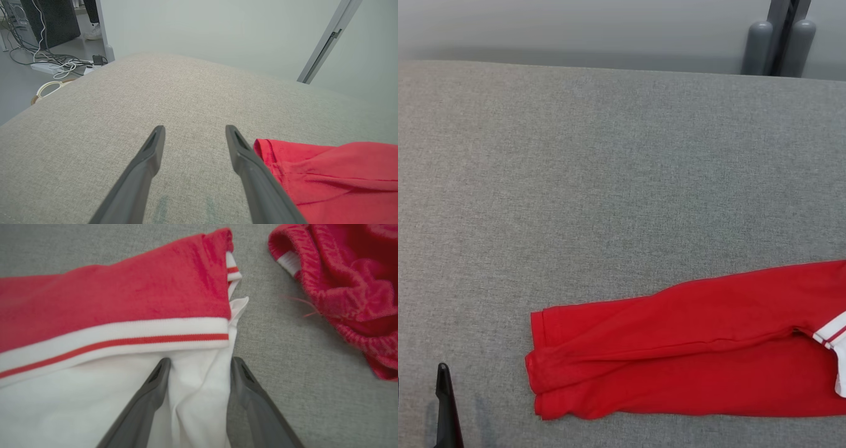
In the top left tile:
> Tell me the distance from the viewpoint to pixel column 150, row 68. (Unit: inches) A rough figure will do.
About 13 in.
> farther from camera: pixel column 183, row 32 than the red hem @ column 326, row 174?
yes
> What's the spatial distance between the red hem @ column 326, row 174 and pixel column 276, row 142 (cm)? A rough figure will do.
Looks like 6 cm.
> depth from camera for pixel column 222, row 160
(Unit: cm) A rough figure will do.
Roughly 18 cm from the viewpoint.
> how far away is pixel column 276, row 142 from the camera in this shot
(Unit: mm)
Roughly 193 mm.
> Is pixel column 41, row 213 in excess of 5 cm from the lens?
yes
